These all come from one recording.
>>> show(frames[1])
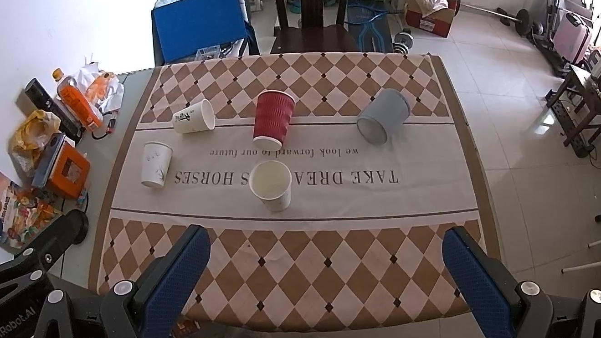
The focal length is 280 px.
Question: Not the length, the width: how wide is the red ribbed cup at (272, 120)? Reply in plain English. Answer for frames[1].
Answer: Best guess: 0.07 metres.

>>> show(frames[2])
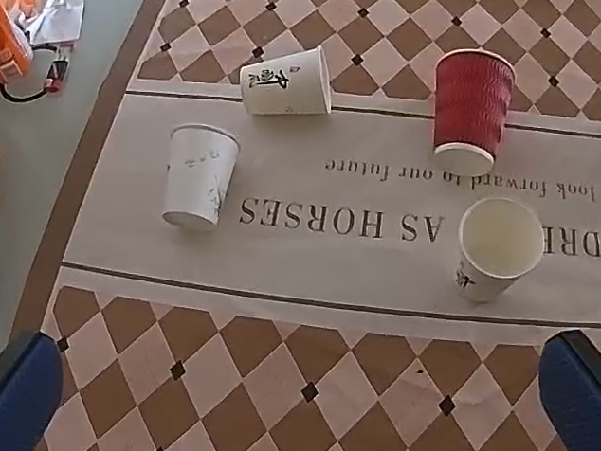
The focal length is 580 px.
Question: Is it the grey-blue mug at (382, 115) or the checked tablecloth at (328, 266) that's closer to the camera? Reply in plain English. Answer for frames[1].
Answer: I'd say the checked tablecloth.

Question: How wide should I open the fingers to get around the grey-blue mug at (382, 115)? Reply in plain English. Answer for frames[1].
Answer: 0.08 metres wide.

